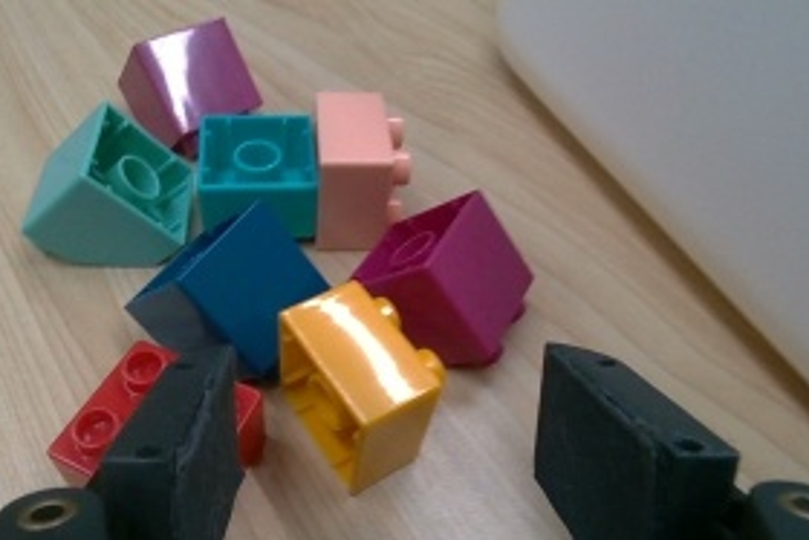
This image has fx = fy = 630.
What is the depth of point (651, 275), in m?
0.184
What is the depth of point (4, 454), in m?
0.139
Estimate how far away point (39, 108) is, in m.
0.212
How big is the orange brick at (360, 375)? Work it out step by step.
Actual span ≈ 4.1 cm
Endpoints: (311, 300), (414, 457)
Apparent span = √((414 - 311)² + (457 - 300)²) = 188 px
